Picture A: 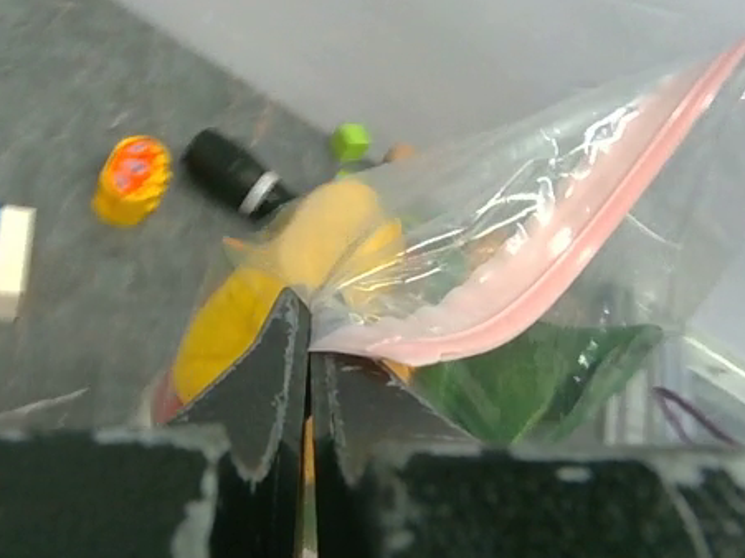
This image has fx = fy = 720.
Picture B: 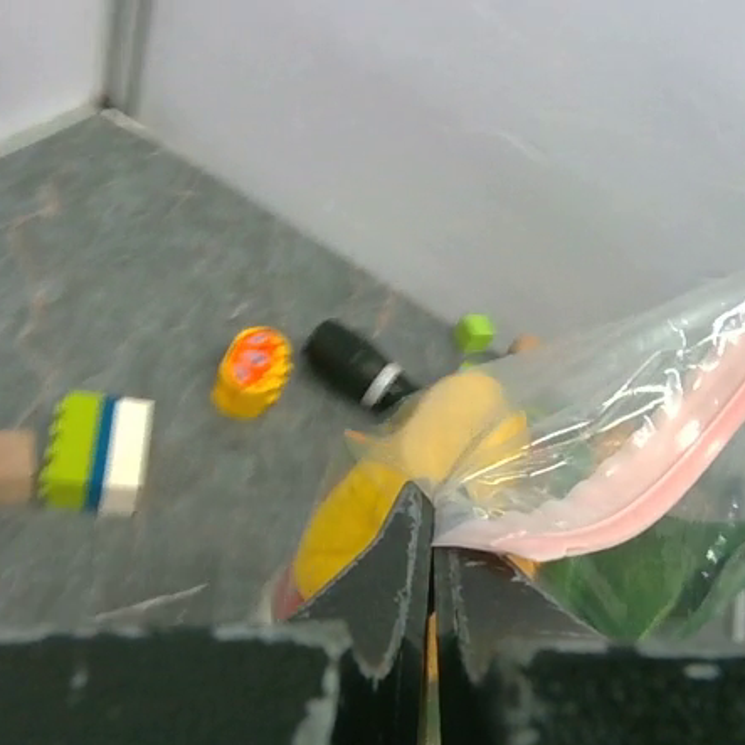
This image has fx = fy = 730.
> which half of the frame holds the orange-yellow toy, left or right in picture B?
left
